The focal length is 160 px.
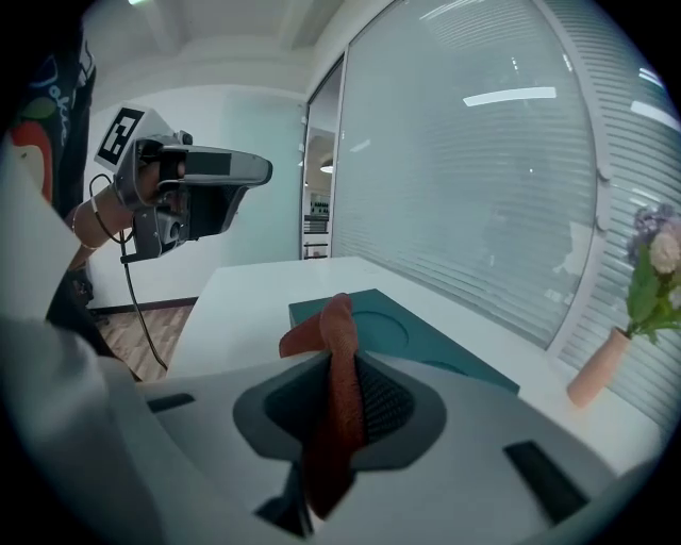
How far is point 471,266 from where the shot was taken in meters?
0.361

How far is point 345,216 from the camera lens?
0.922 m

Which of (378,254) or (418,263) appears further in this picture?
(378,254)

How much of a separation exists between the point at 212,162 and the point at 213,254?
1.963 meters

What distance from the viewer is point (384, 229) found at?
0.650m

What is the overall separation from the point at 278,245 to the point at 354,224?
1315 mm

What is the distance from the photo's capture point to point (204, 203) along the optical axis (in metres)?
0.138

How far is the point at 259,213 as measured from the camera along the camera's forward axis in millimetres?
1629

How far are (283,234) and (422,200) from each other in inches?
66.95

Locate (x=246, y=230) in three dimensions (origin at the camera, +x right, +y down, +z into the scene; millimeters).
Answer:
(-1076, -440, 1620)

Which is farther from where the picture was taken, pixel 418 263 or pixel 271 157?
pixel 271 157

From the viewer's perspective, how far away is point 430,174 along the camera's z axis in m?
0.426

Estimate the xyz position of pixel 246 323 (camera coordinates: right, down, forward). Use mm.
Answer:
(-179, 100, 265)

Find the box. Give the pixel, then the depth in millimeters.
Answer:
(417, 343), 158 millimeters

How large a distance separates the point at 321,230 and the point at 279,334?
233.5 cm

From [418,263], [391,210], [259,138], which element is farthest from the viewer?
[259,138]

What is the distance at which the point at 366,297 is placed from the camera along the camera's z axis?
252 mm

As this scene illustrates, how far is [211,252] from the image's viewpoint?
1511 millimetres

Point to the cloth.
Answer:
(339, 394)
